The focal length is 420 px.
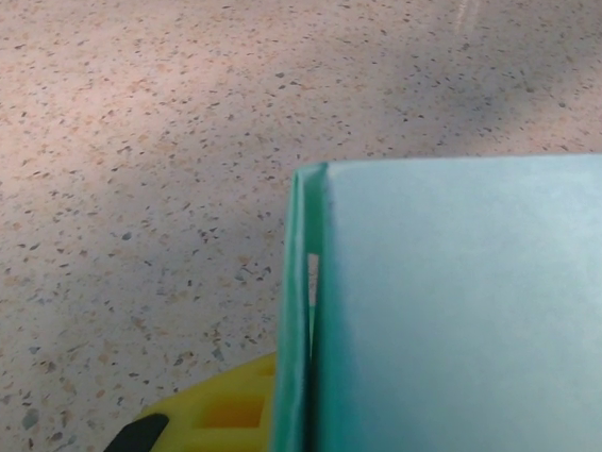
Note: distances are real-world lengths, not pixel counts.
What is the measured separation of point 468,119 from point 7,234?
200 millimetres

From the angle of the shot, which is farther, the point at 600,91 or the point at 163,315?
the point at 600,91

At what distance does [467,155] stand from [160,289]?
0.140 m

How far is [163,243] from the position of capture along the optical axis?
153 mm

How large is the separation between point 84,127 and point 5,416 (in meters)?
0.117

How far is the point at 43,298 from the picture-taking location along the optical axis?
140mm

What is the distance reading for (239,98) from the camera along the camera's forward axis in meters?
0.197

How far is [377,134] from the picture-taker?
0.617 ft

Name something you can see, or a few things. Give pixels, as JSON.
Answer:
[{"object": "card", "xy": [480, 316]}]

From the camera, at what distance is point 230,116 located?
19.0cm

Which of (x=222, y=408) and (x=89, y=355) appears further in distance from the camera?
(x=89, y=355)

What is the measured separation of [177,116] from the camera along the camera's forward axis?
0.619 ft

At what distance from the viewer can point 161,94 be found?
19.6 cm

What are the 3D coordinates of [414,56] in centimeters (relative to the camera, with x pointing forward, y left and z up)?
(22.2, -6.2, 9.2)

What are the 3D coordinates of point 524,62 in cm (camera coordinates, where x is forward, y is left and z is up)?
(22.4, -12.5, 9.1)

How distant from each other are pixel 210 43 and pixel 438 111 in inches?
4.92

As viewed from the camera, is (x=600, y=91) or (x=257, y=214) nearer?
(x=257, y=214)

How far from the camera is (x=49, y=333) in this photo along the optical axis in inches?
5.25
